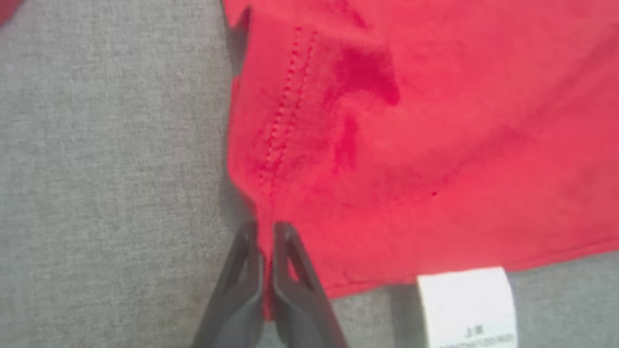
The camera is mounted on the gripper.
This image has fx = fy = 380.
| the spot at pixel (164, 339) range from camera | 3.8 inches |
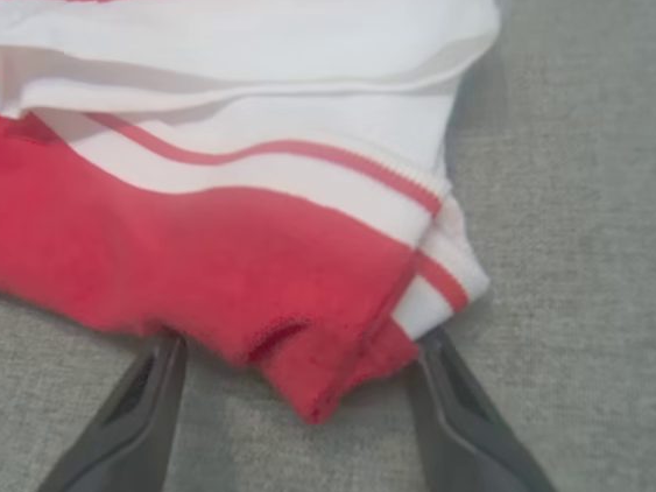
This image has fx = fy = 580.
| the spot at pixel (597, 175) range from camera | 4.4 inches |
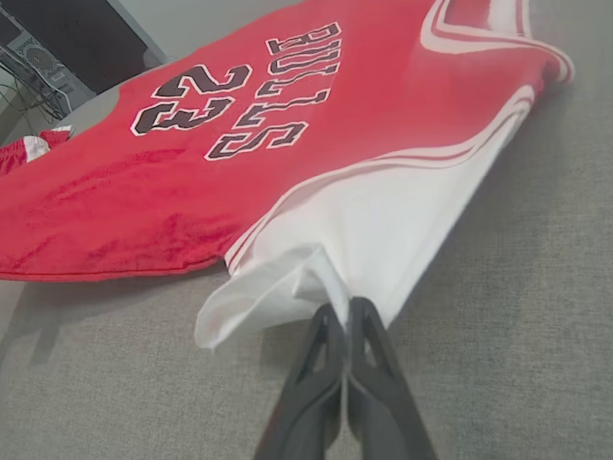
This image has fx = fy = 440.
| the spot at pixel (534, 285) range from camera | 6.2 inches |
